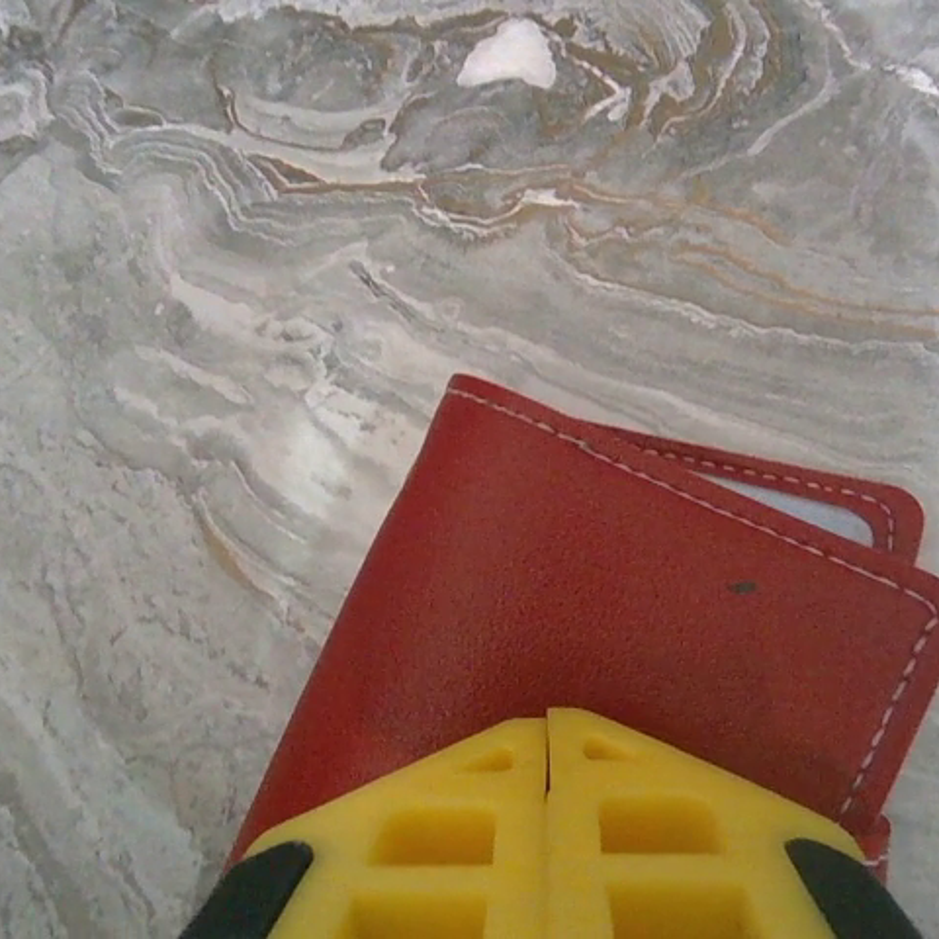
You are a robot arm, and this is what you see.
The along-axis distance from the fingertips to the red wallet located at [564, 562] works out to 10 mm.
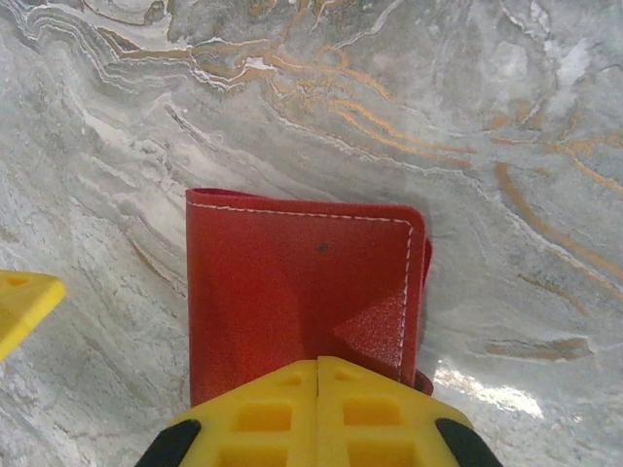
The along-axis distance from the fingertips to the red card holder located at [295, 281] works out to 21 mm.
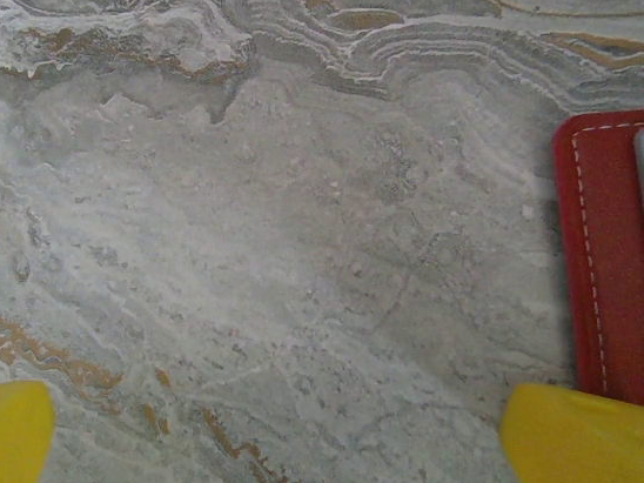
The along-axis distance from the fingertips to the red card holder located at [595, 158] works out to 23 mm.
